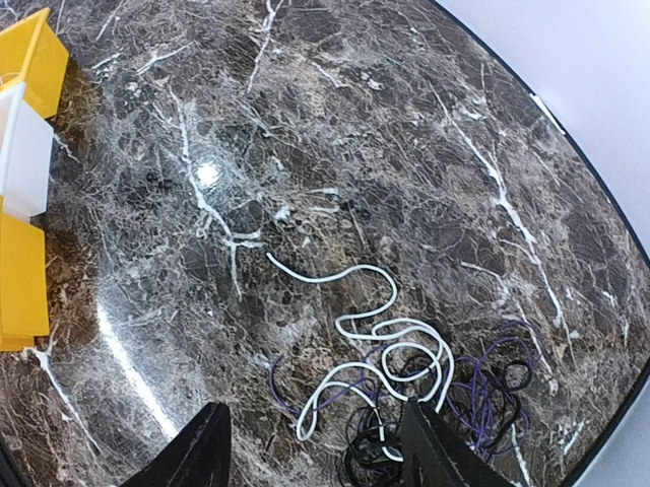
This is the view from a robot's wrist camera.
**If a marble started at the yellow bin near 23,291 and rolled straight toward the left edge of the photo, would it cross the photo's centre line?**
no

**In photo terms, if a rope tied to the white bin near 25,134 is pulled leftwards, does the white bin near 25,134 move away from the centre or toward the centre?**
away from the centre

